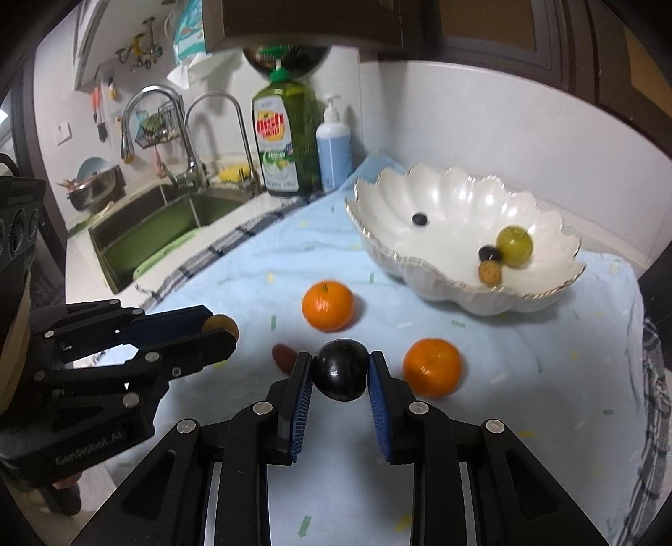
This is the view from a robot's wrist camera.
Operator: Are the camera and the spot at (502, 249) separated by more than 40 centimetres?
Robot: Nope
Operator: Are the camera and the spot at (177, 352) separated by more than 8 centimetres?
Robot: Yep
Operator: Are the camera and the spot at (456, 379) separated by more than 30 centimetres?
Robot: Nope
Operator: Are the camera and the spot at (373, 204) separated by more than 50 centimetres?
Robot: Nope
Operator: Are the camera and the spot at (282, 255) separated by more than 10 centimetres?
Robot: Yep
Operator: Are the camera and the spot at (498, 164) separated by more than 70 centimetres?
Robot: Nope
